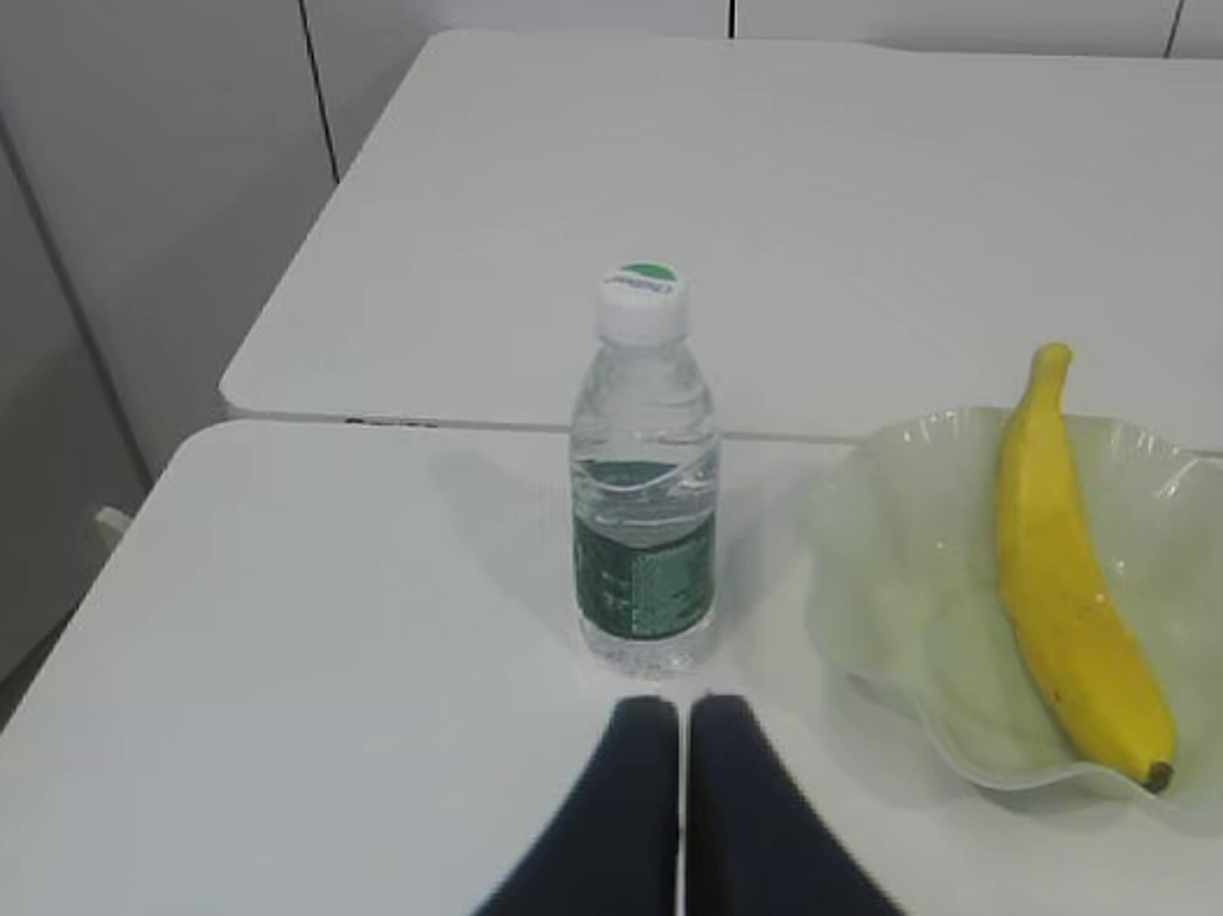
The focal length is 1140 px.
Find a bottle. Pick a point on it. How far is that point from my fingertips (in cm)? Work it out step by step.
Where the fingertips would meet: at (683, 779), depth ≈ 12.0 cm
Bottle: at (647, 447), depth ≈ 40.7 cm
Forward = object depth - fingertip depth = 40.7 - 12.0 = 28.7 cm
Right of the fingertips ≈ -0.8 cm
Down from the fingertips ≈ -4.3 cm
Distance = √(forward² + right² + down²) = √(28.7² + (-0.8)² + (-4.3)²) = 29.0 cm
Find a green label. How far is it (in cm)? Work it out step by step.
Location: (638, 591)
Edges: (578, 581), (712, 576)
Size in pixels = √((712 - 578)² + (581 - 576)²) = 134 px
True size ≈ 5.3 cm
Distance from the camera = focal length × true size / size in pixels = 1140 × 5.3 / 134 = 45.1 cm
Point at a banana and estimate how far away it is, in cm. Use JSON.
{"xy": [1082, 654], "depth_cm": 44.2}
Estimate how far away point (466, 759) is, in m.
0.449
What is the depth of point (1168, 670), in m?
0.479
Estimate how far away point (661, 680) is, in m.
0.478
